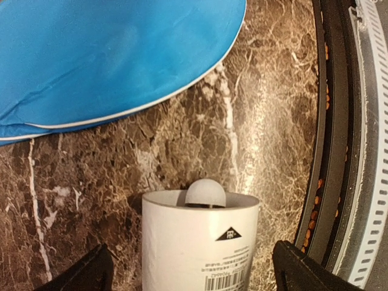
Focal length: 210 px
Prompt: From this vantage point, how far off is the black rail seen at <337, 151> in mm? No need to be exact. Reply in plain English.
Response: The distance between the lens and the black rail seen at <337, 151> is 153 millimetres.

Prompt: I'm aiming for the black rail seen at <337, 151>: left or right from here? Reply in plain English.
Response: To reach the black rail seen at <337, 151>, the hand has to go right.

